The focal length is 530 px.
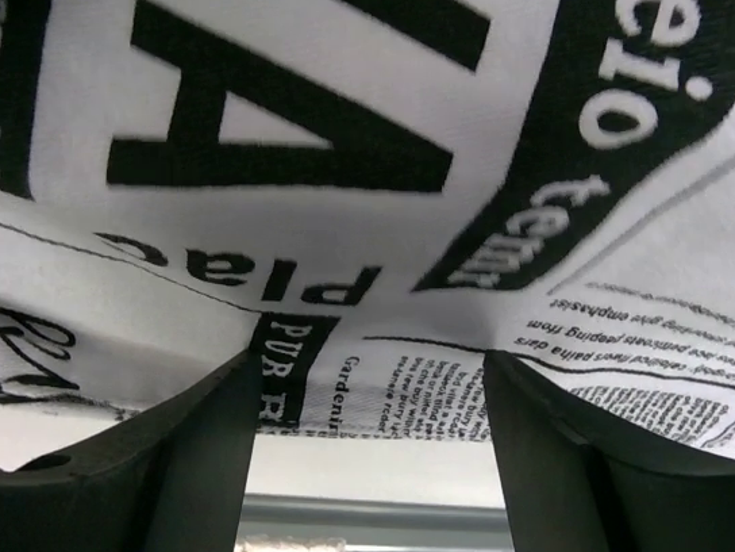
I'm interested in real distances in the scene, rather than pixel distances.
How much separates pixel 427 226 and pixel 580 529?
0.06 metres

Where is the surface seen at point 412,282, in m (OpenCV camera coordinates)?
(0.010, 0.001, 0.122)

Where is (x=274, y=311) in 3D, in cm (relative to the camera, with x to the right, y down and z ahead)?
(-2.2, 0.9, 12.8)

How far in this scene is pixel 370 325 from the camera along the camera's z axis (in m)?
0.13

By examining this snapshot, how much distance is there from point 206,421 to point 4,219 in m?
0.06

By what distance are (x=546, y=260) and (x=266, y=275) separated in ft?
0.21

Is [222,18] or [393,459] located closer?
[222,18]

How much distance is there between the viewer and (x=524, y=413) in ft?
0.35

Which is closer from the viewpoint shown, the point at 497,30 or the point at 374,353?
the point at 497,30

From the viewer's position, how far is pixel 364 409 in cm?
16.2

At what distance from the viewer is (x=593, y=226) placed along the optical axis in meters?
0.11

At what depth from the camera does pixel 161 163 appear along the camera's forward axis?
0.10m

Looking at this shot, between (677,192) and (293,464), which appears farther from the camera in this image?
(293,464)

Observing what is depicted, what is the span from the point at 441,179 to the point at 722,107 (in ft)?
0.17

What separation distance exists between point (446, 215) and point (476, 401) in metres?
0.08

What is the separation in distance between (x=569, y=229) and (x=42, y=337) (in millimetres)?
126

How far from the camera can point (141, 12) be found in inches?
3.11

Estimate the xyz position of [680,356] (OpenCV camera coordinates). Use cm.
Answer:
(9.0, 2.3, 15.0)

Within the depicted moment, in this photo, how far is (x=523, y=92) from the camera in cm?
9.0

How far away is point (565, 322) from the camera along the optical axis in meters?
0.14

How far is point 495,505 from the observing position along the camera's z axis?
0.770ft

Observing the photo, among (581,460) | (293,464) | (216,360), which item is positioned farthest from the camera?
(293,464)

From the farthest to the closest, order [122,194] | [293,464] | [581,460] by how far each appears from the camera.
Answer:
[293,464]
[122,194]
[581,460]
